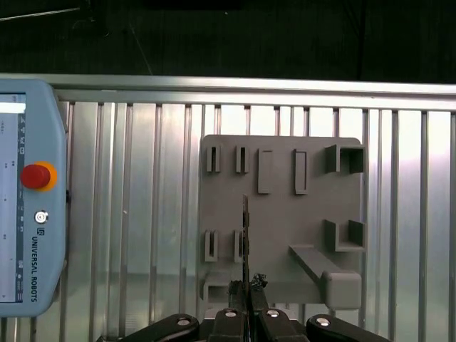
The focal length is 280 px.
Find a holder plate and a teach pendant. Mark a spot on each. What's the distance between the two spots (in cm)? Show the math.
Holder plate: at (278, 214), depth ≈ 36.6 cm
Teach pendant: at (28, 206), depth ≈ 34.2 cm
Gap in the image plane ≈ 30.9 cm
Depth gap = 36.6 - 34.2 = 2.4 cm
Total distance = √(gap in the image plane² + depth gap²) = √(30.9² + 2.4²) = 31.0 cm
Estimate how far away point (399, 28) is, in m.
1.14
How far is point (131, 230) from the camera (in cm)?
37.3
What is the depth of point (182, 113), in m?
0.38
